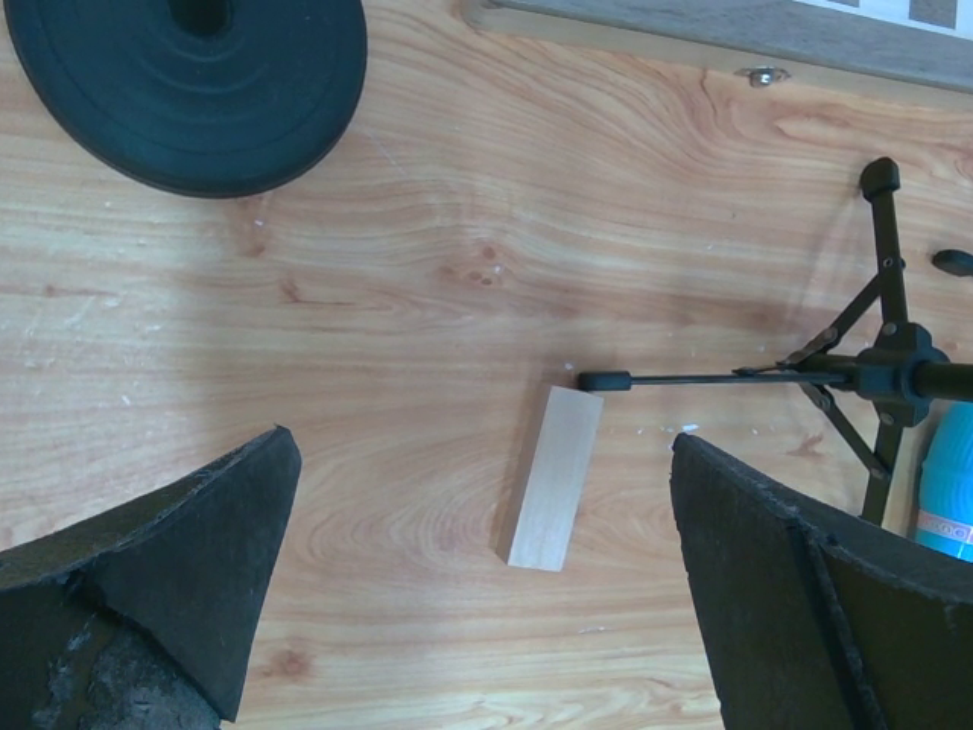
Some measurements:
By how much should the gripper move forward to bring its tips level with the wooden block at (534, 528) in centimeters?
3.9 centimetres.
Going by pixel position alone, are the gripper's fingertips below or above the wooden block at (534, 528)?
Above.
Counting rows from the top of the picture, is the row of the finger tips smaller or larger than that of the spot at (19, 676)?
Smaller.
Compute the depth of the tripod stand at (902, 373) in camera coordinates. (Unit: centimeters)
25.2 centimetres.
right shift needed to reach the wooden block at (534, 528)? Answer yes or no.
Yes.
